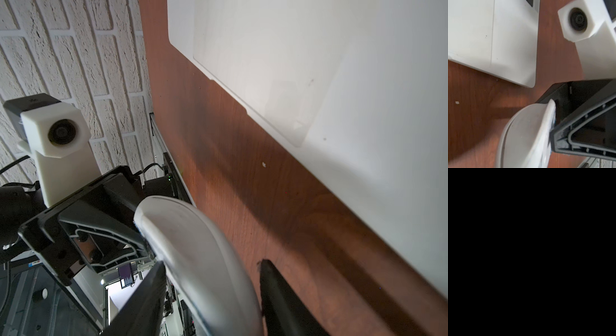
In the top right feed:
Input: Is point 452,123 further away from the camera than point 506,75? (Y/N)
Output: N
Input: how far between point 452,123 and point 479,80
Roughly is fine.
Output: Around 46 millimeters
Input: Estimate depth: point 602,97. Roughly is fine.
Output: Around 142 millimeters
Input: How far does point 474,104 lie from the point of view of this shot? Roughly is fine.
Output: Around 152 millimeters
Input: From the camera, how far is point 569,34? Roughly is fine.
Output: Around 182 millimeters
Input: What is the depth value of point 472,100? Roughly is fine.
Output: Around 150 millimeters
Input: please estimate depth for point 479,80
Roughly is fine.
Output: Around 160 millimeters
